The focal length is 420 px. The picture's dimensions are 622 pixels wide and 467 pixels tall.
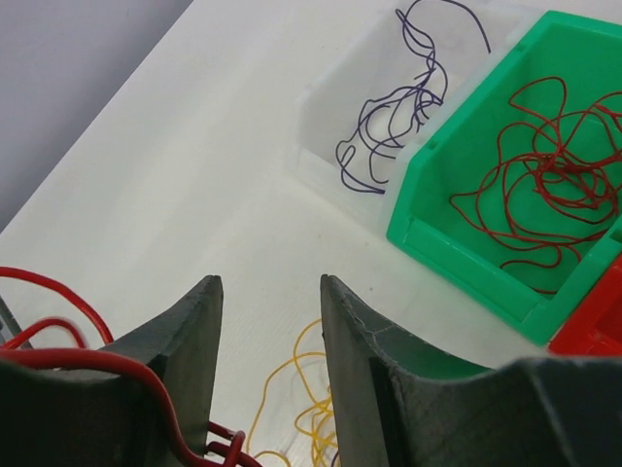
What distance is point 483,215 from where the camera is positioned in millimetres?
326

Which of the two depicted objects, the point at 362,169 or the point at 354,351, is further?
the point at 362,169

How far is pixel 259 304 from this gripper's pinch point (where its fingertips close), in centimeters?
22.1

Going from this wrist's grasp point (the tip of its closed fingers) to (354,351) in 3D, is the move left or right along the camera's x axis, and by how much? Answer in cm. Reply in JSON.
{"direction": "right", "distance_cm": 2.3}

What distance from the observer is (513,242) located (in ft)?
1.01

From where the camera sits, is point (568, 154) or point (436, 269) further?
point (568, 154)

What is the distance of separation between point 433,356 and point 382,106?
358 mm

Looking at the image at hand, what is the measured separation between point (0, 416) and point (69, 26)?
687 mm

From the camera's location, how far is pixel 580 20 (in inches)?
11.10

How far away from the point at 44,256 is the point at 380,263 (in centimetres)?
42.3

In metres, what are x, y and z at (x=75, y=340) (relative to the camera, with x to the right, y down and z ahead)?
(-0.249, 0.113, 0.421)

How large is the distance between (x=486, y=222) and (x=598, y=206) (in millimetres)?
68

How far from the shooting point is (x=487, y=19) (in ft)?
1.05

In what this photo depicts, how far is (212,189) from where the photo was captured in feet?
1.46

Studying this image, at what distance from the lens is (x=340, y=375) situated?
0.332 ft

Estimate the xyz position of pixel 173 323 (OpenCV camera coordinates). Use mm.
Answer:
(-32, 21, 95)

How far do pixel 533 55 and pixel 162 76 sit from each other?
468 millimetres

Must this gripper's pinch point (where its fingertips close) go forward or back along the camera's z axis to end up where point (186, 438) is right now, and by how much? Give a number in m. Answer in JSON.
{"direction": "back", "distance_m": 0.065}

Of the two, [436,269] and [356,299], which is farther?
[436,269]

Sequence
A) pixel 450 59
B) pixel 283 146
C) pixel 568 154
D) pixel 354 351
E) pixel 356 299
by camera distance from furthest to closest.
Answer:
pixel 283 146
pixel 450 59
pixel 568 154
pixel 356 299
pixel 354 351

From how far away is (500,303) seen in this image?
26.6 cm

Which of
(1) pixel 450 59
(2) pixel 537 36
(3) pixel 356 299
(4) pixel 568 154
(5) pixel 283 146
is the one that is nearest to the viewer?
(3) pixel 356 299

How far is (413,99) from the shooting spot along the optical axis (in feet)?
1.30

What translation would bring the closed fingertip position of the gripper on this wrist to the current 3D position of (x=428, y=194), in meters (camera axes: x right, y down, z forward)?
(0.095, -0.045, 0.151)

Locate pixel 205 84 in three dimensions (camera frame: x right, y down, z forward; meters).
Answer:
(-0.137, -0.193, 0.534)

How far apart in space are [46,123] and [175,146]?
24.7cm

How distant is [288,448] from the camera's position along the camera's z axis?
0.30 metres
